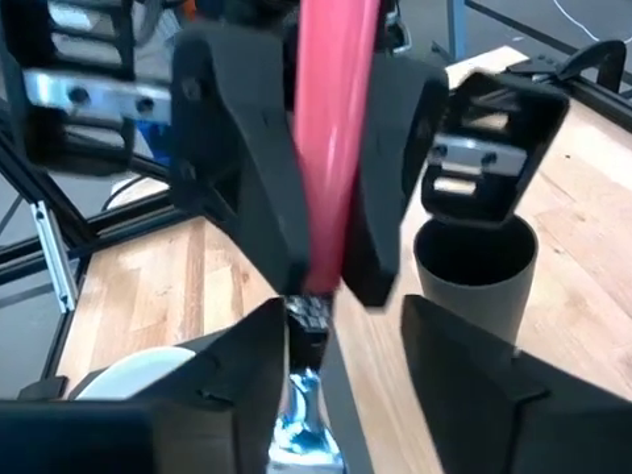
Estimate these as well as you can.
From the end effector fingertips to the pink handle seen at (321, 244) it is 2.4 centimeters.
